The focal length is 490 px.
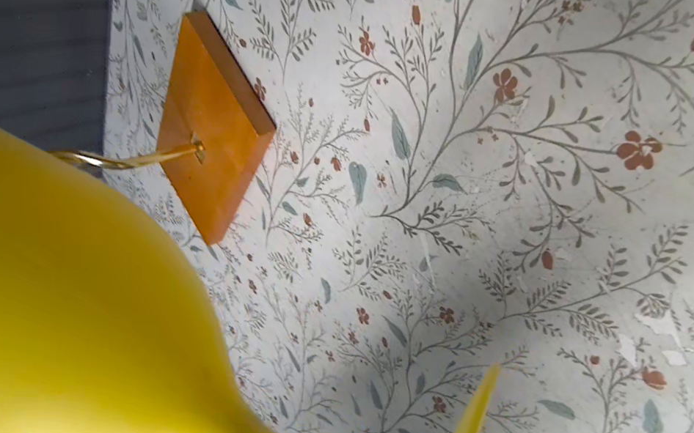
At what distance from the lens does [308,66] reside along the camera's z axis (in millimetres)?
378

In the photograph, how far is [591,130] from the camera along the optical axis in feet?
0.73

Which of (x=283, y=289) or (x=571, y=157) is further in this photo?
(x=283, y=289)

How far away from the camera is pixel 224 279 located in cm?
65.5

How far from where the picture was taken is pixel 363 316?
1.432ft

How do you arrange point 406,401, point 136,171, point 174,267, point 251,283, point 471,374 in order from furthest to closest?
point 136,171 > point 251,283 > point 406,401 > point 471,374 > point 174,267

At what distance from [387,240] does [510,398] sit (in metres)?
0.14

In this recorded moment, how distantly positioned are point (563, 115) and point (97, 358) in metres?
0.21

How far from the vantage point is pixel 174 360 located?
118 millimetres

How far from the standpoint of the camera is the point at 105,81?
72.4 cm

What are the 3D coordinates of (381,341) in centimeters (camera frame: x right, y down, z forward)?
(3.2, 10.2, 42.6)

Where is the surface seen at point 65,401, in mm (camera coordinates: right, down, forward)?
(-55, 35, 111)

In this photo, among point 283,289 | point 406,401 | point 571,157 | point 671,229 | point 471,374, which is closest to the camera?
point 671,229

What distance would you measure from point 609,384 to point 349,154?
8.99 inches

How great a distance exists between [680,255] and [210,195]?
44.2 cm

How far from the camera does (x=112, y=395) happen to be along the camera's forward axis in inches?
4.45

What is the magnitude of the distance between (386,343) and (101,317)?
1.084 ft

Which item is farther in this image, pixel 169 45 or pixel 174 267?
pixel 169 45

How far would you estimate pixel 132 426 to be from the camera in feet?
0.37

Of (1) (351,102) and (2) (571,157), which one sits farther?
(1) (351,102)

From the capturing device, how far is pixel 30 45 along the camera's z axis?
67.5 centimetres

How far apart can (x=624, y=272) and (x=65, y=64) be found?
736 mm

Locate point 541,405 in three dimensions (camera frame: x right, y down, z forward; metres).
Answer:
(0.128, 0.117, 0.305)
